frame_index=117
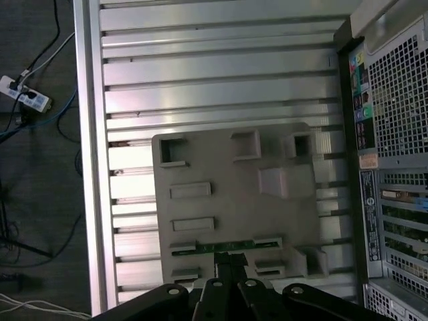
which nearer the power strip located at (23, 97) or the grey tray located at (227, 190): grey tray
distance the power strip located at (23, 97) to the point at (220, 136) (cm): 120.0
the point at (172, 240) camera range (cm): 35.2
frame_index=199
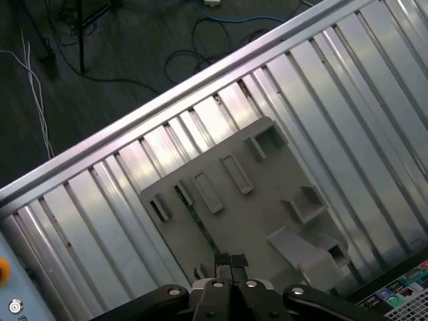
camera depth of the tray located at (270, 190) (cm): 35.7
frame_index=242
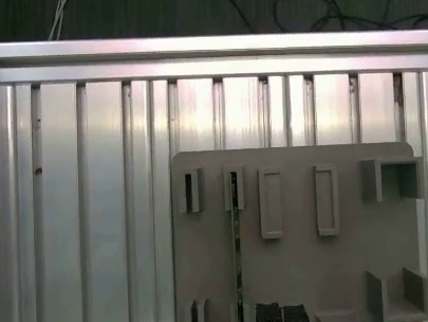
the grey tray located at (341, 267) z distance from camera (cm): 34.6
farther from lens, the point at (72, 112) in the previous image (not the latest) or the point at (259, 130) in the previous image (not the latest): point at (72, 112) in the previous image (not the latest)
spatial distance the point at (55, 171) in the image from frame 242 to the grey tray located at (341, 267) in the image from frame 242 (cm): 25.8
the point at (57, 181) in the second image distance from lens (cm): 35.9
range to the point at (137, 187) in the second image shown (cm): 36.6
